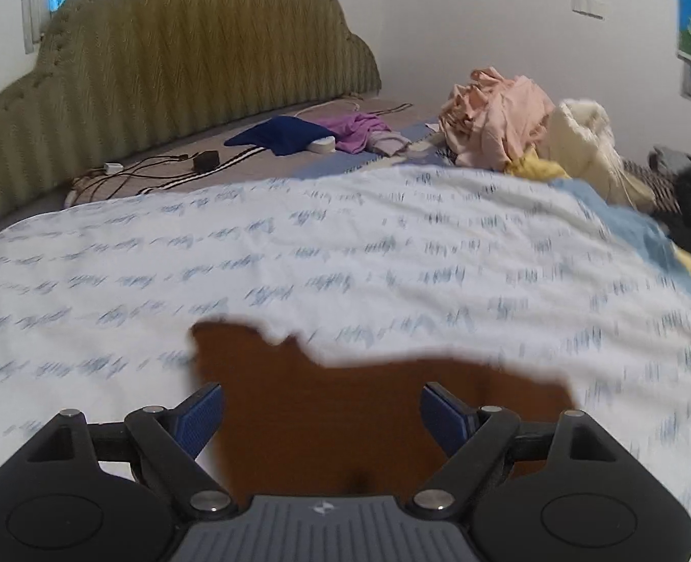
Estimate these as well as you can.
[INFO] the spot at pixel (196,66)–the spot at pixel (552,236) distance (inches): 43.7
[INFO] the spot at pixel (538,277) camera depth (inches): 16.2
[INFO] depth of the spot at pixel (552,236) (inches): 18.5
[INFO] camera depth of the spot at pixel (548,205) (inches): 20.0
[INFO] the spot at pixel (303,27) camera depth (inches): 52.8
[INFO] sensor-to-spot at pixel (196,66) distance (inches): 39.6
[INFO] the spot at pixel (640,201)/the spot at pixel (293,7) farther from lens: spot at pixel (293,7)
